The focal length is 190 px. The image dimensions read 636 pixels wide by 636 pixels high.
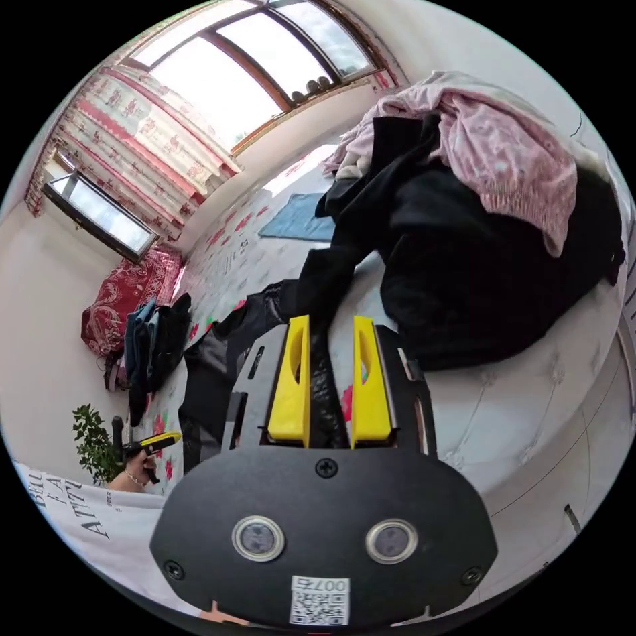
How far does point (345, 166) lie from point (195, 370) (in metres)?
0.797

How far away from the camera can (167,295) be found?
52.24 inches

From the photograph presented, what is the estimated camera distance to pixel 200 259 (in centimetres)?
127.6

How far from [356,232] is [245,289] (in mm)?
431

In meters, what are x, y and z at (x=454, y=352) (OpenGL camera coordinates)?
(0.161, -0.039, -0.188)

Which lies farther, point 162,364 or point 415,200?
point 162,364

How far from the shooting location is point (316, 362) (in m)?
0.315

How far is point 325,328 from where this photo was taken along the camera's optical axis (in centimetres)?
35.1

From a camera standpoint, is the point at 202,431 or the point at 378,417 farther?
the point at 202,431

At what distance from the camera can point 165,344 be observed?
25.02 inches

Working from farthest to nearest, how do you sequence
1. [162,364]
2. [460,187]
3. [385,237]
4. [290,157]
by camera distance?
[290,157] → [162,364] → [385,237] → [460,187]

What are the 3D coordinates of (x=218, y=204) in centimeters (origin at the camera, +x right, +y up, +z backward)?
(-93.4, 106.9, -145.0)

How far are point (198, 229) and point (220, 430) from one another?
6.239 feet

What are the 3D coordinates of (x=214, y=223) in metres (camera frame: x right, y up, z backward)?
(-1.008, 0.926, -1.550)

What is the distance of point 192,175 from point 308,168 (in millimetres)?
1069

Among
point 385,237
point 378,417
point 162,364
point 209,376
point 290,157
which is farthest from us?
point 290,157

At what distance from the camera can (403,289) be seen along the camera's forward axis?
0.841ft

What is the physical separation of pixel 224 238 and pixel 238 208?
0.463 metres

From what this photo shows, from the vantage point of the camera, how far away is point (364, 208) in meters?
0.288

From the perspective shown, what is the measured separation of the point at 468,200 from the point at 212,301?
856 mm

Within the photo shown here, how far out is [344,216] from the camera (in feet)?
1.034

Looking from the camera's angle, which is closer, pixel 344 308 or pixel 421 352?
pixel 421 352

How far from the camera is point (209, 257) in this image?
1.140 metres
